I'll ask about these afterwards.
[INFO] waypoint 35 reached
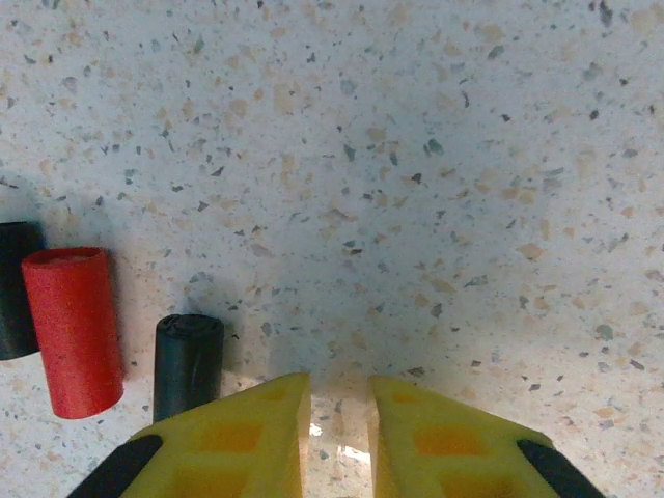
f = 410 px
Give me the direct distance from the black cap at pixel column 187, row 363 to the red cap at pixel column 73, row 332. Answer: About 2.7 cm
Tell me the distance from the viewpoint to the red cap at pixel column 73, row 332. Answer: About 8.9 cm
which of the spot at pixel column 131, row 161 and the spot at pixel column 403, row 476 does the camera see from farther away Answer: The spot at pixel column 131, row 161
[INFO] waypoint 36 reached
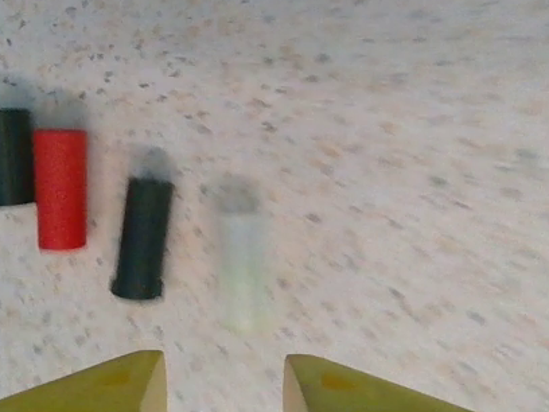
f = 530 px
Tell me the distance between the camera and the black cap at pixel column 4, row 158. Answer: About 15.4 cm
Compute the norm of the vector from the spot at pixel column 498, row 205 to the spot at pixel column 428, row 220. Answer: About 2.1 cm
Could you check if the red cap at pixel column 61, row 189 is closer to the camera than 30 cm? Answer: Yes
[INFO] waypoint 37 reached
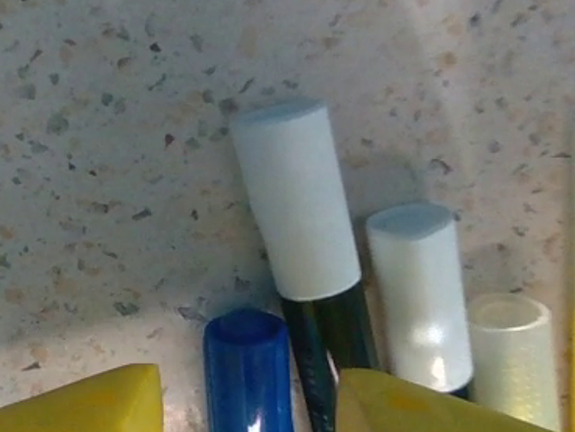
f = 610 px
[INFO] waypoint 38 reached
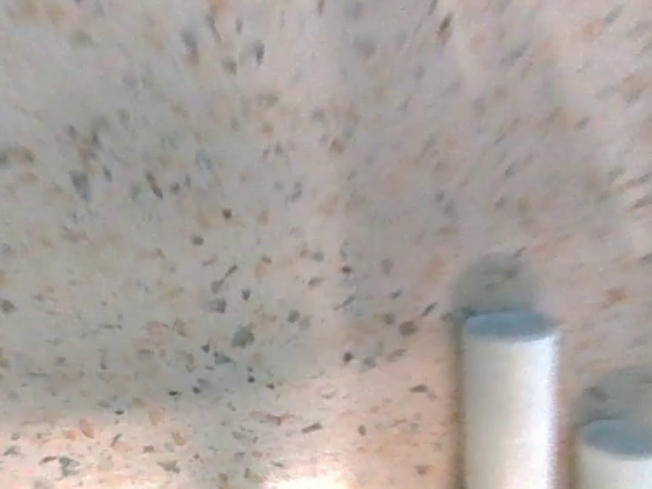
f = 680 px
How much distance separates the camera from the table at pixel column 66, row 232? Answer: About 10.2 cm
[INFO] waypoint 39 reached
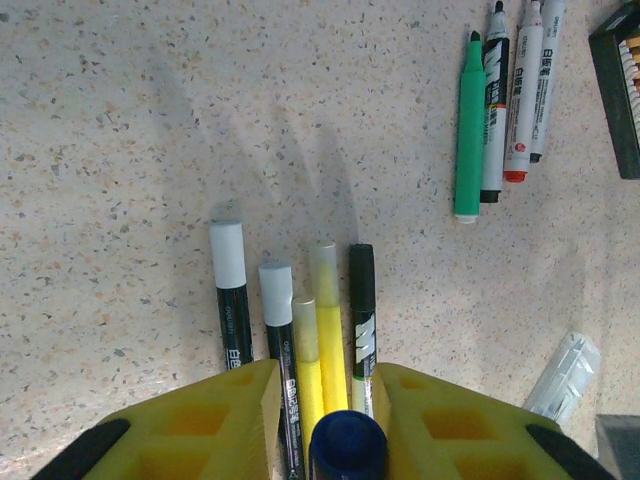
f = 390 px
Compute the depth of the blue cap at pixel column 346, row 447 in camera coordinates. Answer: About 7.6 cm
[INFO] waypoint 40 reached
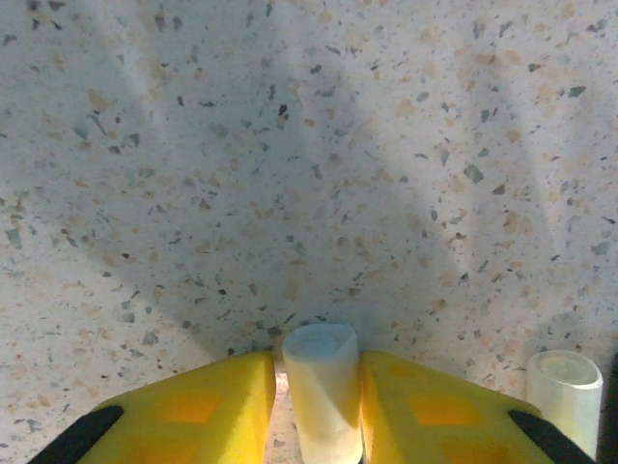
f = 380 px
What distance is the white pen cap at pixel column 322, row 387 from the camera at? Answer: About 8.3 cm
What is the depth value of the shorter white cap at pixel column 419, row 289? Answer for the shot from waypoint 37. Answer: About 10.6 cm
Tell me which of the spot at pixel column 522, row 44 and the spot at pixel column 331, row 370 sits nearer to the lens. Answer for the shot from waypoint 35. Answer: The spot at pixel column 522, row 44
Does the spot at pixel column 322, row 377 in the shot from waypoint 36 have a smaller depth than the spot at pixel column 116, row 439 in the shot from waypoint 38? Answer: Yes
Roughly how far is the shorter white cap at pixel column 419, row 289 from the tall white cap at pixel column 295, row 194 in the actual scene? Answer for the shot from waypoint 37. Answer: About 2.8 cm
